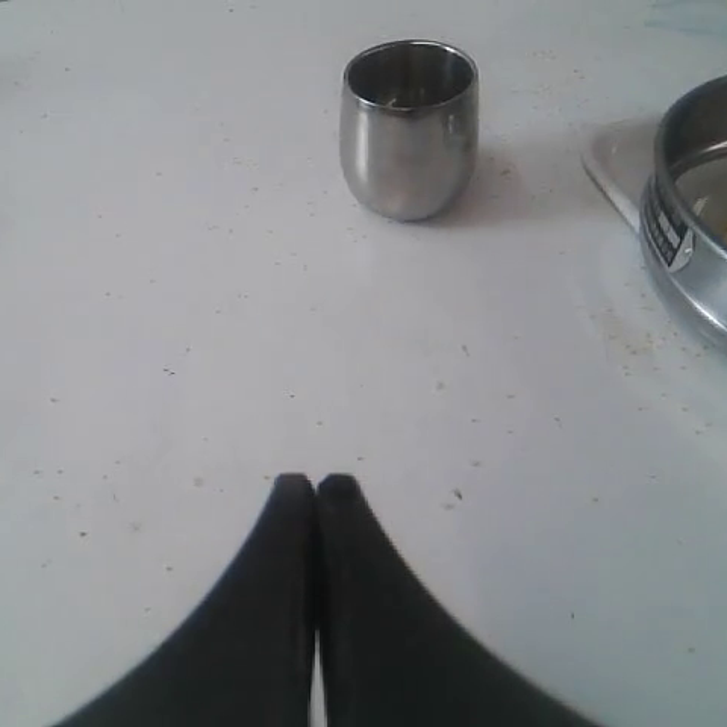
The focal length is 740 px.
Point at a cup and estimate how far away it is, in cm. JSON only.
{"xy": [409, 127], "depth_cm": 38.2}
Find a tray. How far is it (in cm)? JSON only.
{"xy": [612, 158], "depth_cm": 43.4}
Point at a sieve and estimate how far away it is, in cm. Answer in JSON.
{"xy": [717, 250], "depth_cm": 30.6}
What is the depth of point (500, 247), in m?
0.408
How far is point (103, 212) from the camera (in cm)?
45.7
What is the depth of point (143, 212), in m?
0.454
